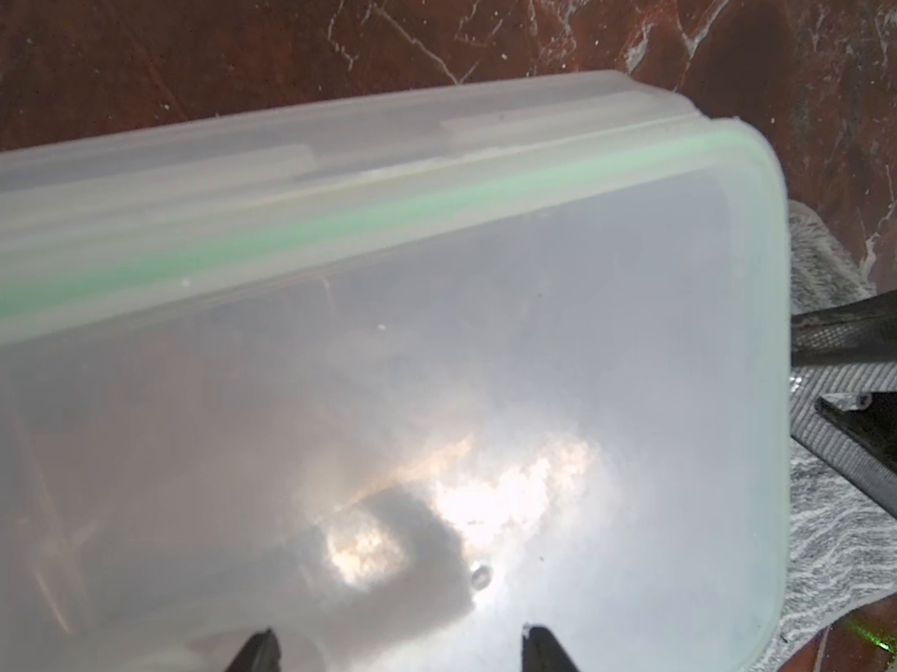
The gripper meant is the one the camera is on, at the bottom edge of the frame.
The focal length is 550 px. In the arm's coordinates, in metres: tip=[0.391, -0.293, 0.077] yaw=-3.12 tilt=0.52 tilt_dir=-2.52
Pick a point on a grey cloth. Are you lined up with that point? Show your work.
Grey cloth: at (859, 556)
Going straight down, the gripper lands at: (287, 480)
Gap right in the picture ~ 0.317 m
Gap up in the picture ~ -0.098 m
Picture right, in the arm's axes = (cos(yaw), sin(yaw)) = (cos(-3.12), sin(-3.12)) = (-1.000, -0.022)
Picture up, in the arm's axes = (-sin(yaw), cos(yaw)) = (0.022, -1.000)
Move = gap right * picture right + gap up * picture up = 0.317 * (-1.000, -0.022) + (-0.098) * (0.022, -1.000) = (-0.319, 0.091) m
Goal = tip + move = (0.391, -0.293) + (-0.319, 0.091) = (0.072, -0.202) m
Distance to move = sqrt((-0.319)**2 + 0.091**2) = 0.332 m
Lined up (within 0.02 m)? 0.332 >= 0.02, so no
